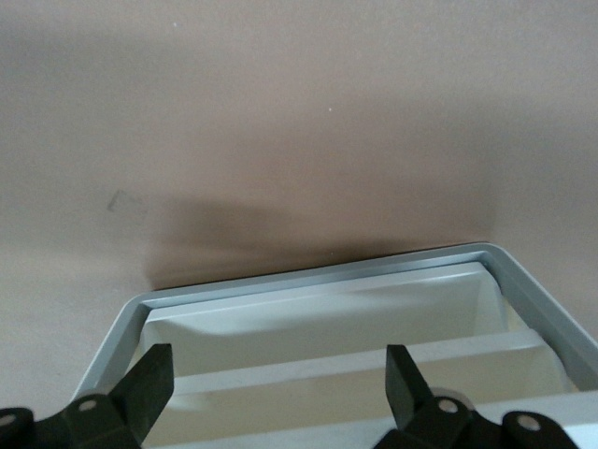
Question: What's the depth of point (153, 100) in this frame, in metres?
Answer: Point (153, 100) sits 0.215 m from the camera.

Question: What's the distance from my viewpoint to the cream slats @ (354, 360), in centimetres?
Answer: The camera is separated from the cream slats @ (354, 360) by 20.7 cm.

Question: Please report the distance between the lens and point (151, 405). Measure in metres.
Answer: Measured from the camera, point (151, 405) is 0.130 m away.

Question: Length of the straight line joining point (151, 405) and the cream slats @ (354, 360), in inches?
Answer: distance from point (151, 405) to the cream slats @ (354, 360) is roughly 4.5 in

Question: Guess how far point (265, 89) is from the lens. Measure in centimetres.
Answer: The z-distance from the camera to point (265, 89) is 21.3 cm.

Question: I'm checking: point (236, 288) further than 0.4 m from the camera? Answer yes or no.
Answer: No

